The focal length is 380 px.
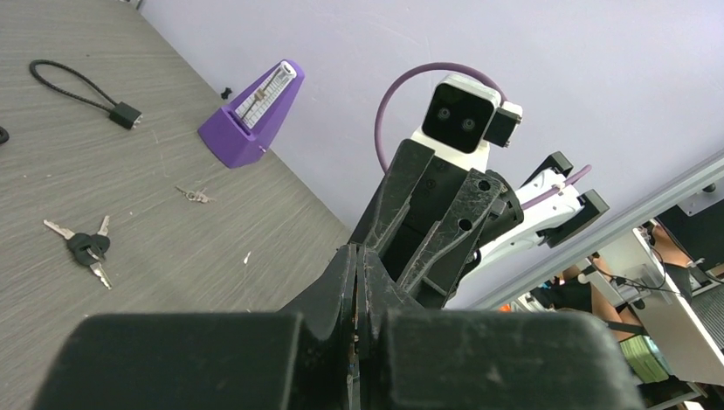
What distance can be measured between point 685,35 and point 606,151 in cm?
21.3

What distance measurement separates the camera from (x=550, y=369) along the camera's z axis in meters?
0.031

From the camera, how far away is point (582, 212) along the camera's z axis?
453 mm

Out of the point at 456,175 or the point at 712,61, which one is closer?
the point at 456,175

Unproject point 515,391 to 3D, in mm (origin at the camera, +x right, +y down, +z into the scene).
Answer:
(12, 15, 30)

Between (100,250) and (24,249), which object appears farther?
(100,250)

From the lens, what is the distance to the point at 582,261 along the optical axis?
2.905 feet

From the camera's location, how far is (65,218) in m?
0.410

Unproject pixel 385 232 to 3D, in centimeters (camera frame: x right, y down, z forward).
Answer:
(1.2, 1.4, 19.3)

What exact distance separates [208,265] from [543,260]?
656 mm

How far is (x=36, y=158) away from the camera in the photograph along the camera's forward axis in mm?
428

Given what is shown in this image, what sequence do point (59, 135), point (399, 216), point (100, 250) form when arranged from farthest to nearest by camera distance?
1. point (59, 135)
2. point (100, 250)
3. point (399, 216)

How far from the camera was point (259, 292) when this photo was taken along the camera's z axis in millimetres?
539

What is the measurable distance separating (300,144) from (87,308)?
1.781ft

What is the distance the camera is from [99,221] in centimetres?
43.5

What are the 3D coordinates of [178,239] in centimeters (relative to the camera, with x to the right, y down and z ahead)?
(-24.3, 4.6, 49.7)

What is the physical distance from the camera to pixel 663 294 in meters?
0.840

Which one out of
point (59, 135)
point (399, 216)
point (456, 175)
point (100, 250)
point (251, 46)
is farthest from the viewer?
point (251, 46)

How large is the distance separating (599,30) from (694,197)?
424mm

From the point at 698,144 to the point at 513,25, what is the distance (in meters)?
0.395

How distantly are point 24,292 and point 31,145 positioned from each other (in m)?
0.191

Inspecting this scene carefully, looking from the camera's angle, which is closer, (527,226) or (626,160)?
(527,226)

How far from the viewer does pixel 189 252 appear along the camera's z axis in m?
0.497
